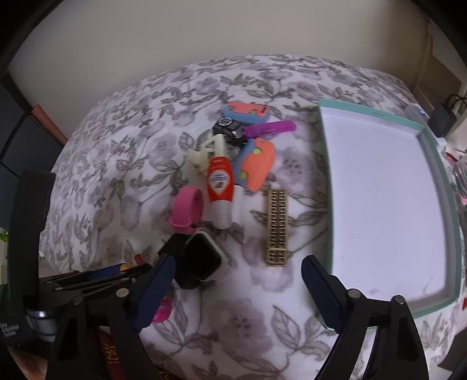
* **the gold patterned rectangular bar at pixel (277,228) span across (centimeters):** 2.3
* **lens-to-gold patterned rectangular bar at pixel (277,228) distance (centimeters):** 17.8
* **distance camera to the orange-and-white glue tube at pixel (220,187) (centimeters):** 17.1
